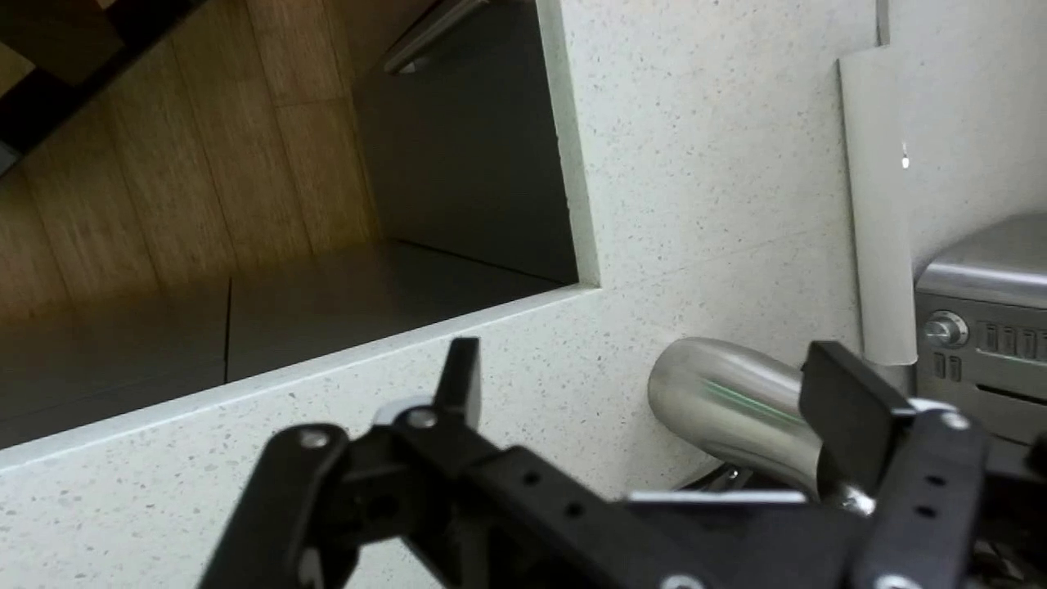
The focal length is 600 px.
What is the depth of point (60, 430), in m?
0.346
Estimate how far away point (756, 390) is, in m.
0.419
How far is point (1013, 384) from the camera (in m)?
0.563
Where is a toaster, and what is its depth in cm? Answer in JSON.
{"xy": [990, 326], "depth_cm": 56.8}
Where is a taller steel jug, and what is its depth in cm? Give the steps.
Location: (727, 401)
Edge pixels: (722, 461), (763, 354)
Size in pixels = sqrt((763 - 722)^2 + (461 - 354)^2) = 115 px
Actual size ≈ 8.4 cm
Distance from the camera = focal length * actual size / size in pixels = 600 * 8.4 / 115 = 43.8 cm
